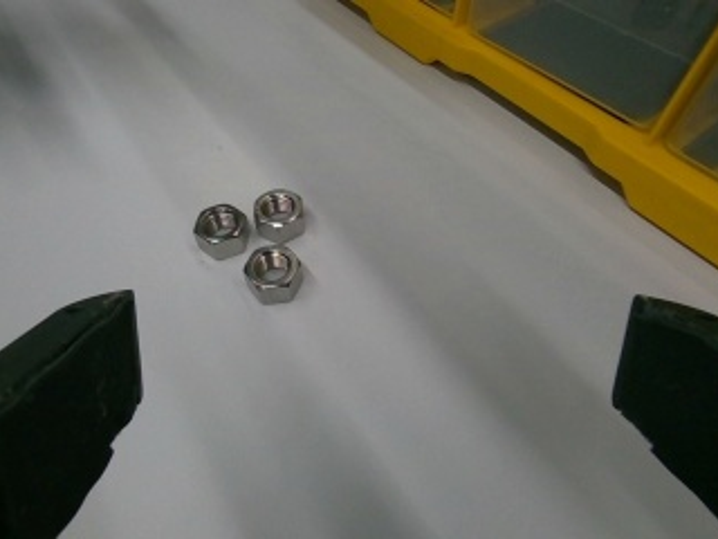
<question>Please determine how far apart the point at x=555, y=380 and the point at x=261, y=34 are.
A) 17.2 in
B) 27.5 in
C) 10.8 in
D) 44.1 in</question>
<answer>C</answer>
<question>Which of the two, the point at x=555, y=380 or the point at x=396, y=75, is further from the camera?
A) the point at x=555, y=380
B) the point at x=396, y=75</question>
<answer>B</answer>
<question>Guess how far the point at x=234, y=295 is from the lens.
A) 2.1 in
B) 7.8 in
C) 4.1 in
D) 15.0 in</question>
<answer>B</answer>
